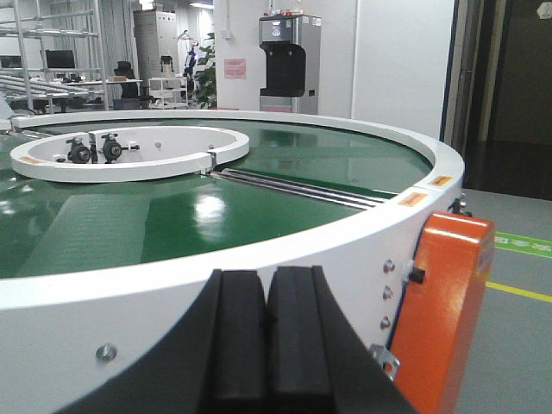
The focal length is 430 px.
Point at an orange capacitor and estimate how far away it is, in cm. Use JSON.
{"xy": [440, 310], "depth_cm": 60.5}
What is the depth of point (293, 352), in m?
0.088
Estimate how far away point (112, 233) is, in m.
0.652
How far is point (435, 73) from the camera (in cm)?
342.7
